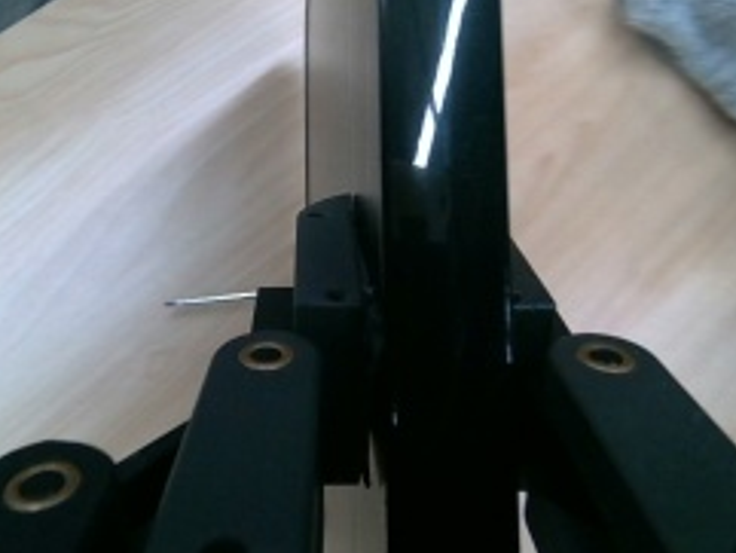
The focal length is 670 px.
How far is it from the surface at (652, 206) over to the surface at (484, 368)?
41.7 centimeters
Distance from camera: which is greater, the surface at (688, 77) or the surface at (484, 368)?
the surface at (688, 77)
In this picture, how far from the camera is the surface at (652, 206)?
45.2 centimeters
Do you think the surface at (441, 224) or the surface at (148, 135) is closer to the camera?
the surface at (441, 224)
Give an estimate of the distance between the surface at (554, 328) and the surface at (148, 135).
31.9 centimeters
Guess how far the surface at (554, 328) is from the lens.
8.6 centimeters
